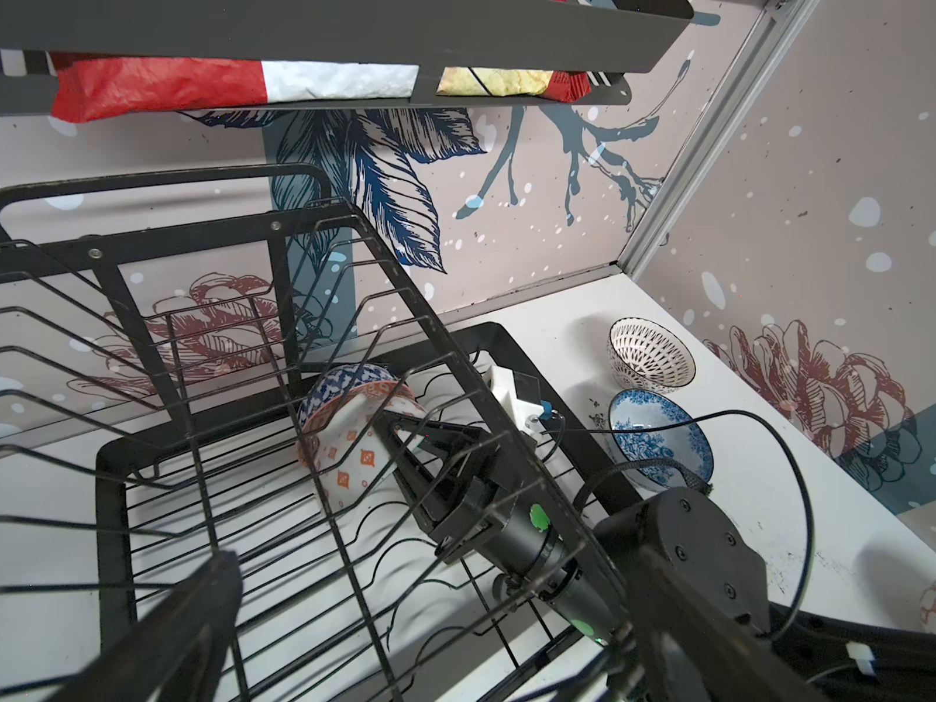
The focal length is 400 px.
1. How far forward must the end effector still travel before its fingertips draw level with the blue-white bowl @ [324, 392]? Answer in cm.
around 23.0 cm
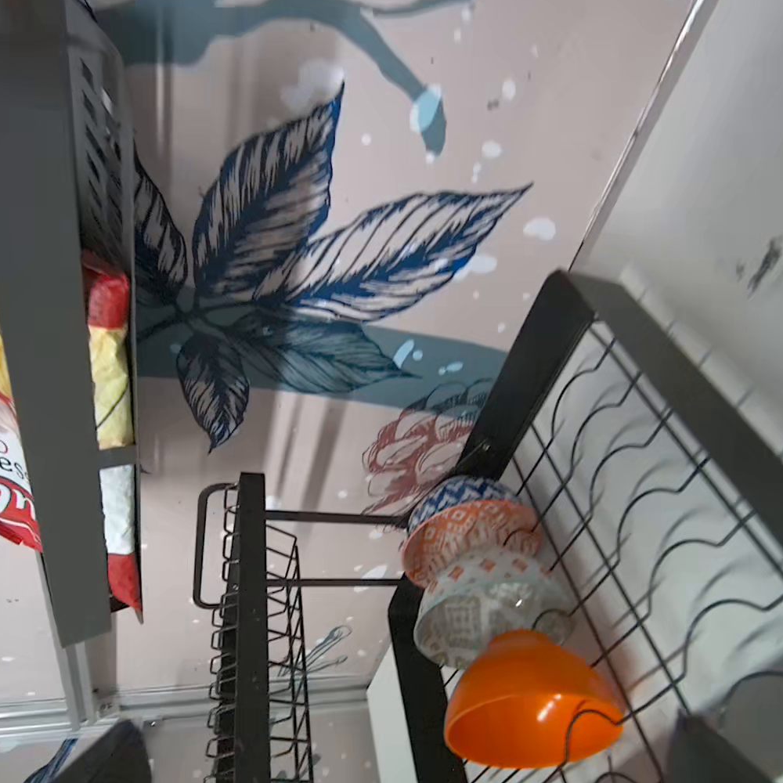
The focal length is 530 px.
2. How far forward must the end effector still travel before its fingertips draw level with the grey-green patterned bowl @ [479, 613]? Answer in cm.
around 24.4 cm
